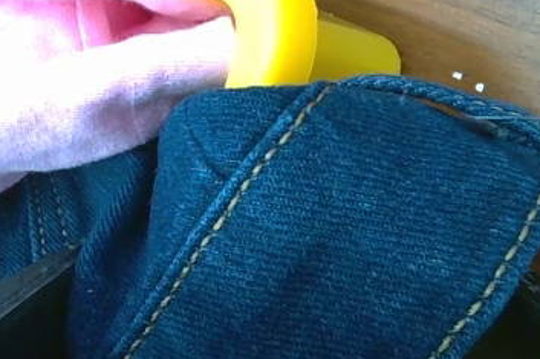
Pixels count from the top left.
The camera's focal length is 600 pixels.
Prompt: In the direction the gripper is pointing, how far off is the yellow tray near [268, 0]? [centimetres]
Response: 1.4 centimetres

